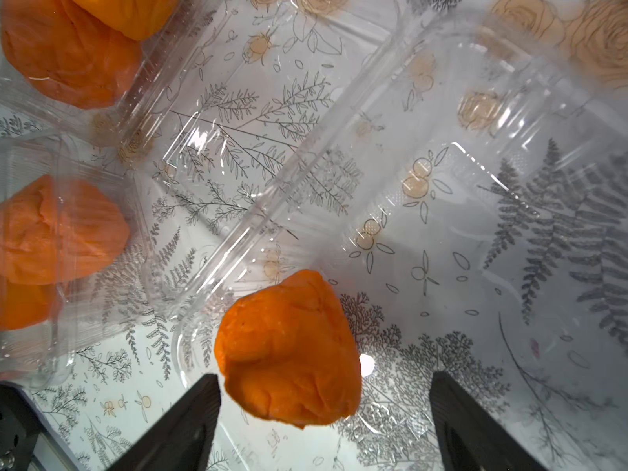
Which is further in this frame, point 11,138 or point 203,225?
point 11,138

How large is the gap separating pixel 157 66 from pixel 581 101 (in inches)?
10.34

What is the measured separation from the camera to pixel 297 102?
16.5 cm

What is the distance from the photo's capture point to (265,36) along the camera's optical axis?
0.573 feet

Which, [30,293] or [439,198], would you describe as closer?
[439,198]

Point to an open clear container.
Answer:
(451, 183)

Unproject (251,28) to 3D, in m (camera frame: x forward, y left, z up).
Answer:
(0.179, 0.042, 0.130)

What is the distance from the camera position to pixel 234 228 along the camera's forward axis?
0.582 feet

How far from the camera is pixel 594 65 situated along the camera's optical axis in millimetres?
114

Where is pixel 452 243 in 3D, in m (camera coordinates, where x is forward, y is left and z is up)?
(0.131, -0.070, -0.004)

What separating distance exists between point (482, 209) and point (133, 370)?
25.7 centimetres

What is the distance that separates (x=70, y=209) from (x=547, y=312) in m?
0.263

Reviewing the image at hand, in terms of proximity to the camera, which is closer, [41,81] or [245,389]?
[245,389]

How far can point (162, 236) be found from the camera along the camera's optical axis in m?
0.200

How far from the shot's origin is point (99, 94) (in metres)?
0.181

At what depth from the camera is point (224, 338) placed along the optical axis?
9.9 cm

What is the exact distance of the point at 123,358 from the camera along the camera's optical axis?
0.208 m

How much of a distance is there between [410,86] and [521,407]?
0.514ft
